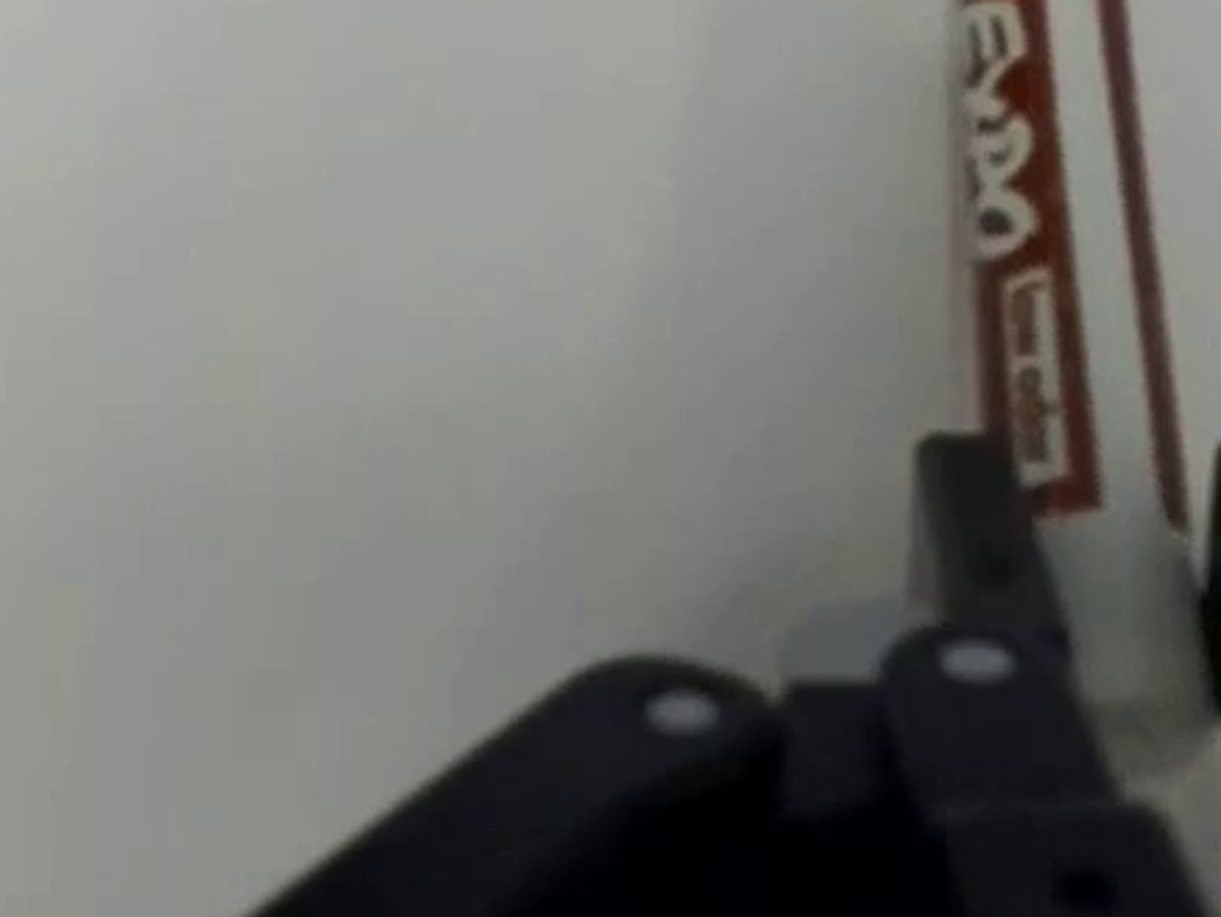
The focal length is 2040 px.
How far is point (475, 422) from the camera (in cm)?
18.0
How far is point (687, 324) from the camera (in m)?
0.19
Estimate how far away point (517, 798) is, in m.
0.11
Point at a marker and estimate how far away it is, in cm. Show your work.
Position in the image: (1060, 193)
Endpoints: (969, 247), (1151, 226)
Size in the image = sqrt((1151 - 969)^2 + (247 - 226)^2) = 183 px
Actual size ≈ 1.7 cm
Distance from the camera = focal length * actual size / size in the image = 2040 * 1.7 / 183 = 19.0 cm
